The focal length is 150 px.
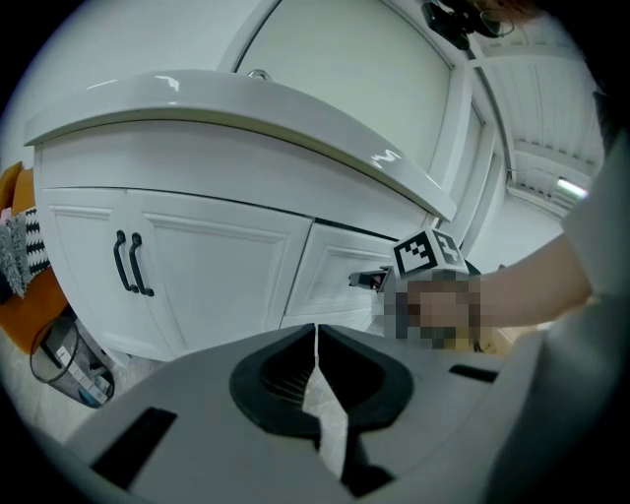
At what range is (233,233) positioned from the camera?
0.205 meters

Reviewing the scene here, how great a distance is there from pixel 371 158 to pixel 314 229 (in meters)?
0.139

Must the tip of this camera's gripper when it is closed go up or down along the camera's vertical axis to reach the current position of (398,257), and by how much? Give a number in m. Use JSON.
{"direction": "up", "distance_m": 0.045}

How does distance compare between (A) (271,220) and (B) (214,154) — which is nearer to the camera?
(B) (214,154)

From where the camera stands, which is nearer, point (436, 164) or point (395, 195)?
point (395, 195)

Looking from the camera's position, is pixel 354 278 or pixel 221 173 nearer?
pixel 221 173

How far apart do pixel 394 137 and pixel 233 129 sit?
1177mm

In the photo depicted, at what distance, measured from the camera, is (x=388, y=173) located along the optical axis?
0.644ft

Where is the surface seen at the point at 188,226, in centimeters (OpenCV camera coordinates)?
(-18.2, -3.6, 17.5)

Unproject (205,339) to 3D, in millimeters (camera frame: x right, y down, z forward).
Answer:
(-271, 217, 288)

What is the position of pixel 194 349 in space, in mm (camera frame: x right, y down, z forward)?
(-326, 266, 293)

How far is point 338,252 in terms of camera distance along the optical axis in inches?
11.45

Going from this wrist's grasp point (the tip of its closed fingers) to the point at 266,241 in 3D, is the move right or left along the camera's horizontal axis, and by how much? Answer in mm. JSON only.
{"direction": "left", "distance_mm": 85}

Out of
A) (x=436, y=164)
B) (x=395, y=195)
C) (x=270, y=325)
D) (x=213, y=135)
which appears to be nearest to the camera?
(x=213, y=135)

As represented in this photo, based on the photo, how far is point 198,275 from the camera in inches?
8.48

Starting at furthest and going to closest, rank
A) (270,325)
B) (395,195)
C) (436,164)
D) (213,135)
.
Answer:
(436,164), (270,325), (395,195), (213,135)

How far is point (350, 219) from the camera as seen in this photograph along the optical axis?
0.850ft

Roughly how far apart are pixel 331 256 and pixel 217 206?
0.213 metres

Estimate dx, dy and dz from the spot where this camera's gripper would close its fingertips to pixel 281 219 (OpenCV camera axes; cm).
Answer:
(-5.9, -10.3, 10.9)

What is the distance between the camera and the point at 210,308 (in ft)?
0.837

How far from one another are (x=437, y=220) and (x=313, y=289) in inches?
15.42

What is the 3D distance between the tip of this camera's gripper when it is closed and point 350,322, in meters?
0.385

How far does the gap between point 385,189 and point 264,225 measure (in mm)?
224

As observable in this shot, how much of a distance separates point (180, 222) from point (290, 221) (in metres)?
0.166

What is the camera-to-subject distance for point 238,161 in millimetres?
160

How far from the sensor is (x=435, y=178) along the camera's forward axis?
1013mm

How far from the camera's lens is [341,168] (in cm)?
20.8
